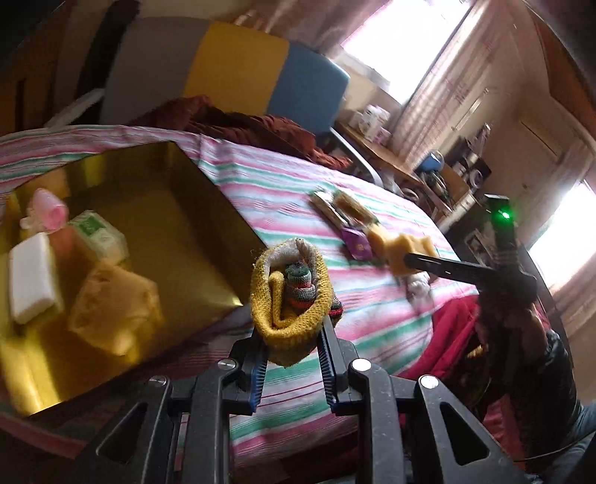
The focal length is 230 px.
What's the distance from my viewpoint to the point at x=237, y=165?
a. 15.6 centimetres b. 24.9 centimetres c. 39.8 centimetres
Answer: c
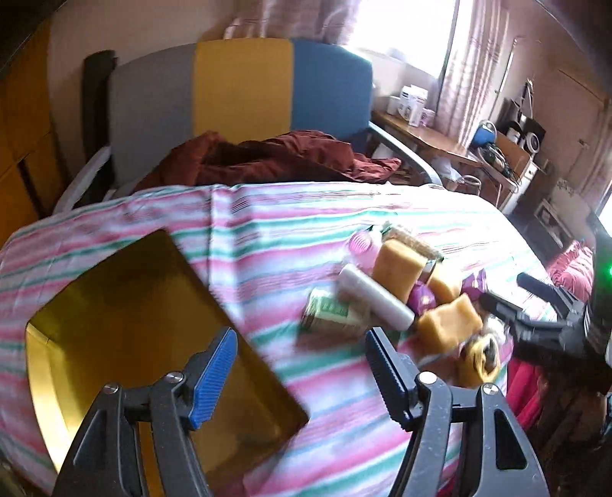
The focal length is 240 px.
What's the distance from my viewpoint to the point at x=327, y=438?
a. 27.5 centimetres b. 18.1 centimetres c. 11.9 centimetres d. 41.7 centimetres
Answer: b
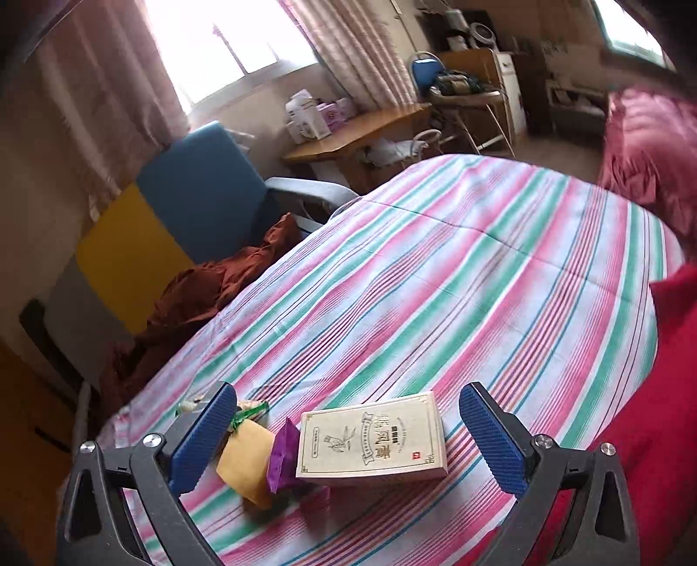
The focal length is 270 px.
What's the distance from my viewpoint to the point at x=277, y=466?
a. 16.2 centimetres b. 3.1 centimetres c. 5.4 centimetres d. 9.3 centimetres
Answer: a
